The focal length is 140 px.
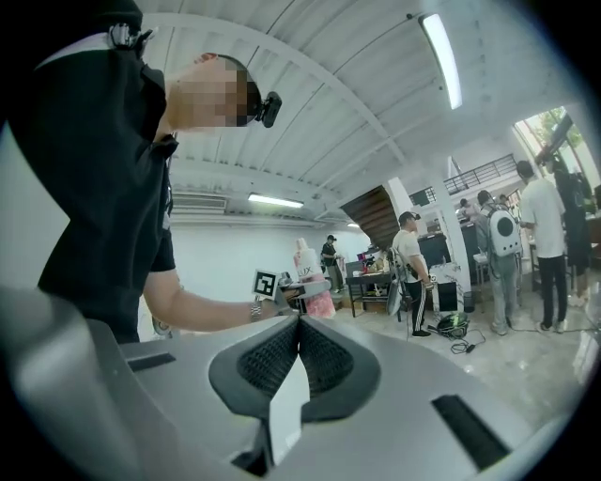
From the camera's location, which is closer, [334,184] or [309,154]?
[309,154]

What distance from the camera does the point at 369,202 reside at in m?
3.47

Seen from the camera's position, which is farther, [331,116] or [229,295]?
[229,295]

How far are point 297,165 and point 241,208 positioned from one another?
1746 millimetres

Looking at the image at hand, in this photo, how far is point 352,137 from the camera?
1749 millimetres

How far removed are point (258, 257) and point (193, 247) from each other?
5.022 feet

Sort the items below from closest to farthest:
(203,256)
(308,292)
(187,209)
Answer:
(308,292) → (187,209) → (203,256)

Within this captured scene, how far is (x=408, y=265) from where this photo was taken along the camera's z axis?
4.567ft

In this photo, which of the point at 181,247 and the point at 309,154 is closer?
the point at 309,154

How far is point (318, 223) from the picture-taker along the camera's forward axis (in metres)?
4.41

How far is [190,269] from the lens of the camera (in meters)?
2.55

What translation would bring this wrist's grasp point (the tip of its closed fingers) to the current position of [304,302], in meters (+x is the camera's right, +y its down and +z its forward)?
(0.019, 0.084, 0.205)

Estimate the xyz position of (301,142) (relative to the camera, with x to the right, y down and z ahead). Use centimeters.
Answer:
(3.3, -142.8, 176.4)

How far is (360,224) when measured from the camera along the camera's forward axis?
416.8 cm

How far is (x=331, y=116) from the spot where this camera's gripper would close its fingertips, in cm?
211.7

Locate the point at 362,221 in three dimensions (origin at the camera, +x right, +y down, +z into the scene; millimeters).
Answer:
(1917, -650, 4045)

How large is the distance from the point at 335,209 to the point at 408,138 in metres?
2.47

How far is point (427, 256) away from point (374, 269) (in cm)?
109.5

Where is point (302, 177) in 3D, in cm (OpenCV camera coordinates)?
(6.2, -127.1, 259.0)

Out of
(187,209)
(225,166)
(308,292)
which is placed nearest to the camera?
(308,292)

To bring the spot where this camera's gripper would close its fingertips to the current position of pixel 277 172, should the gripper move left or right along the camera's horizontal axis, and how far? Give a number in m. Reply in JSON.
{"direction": "left", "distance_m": 0.384}

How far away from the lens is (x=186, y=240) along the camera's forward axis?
262.1 cm

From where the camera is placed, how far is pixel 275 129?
1481mm

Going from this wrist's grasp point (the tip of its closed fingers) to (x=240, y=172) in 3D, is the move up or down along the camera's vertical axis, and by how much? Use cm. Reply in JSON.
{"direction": "up", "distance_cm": 116.0}

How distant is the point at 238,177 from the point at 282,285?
2.23 metres

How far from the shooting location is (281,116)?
4.303 feet

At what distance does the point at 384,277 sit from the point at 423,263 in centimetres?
93.9
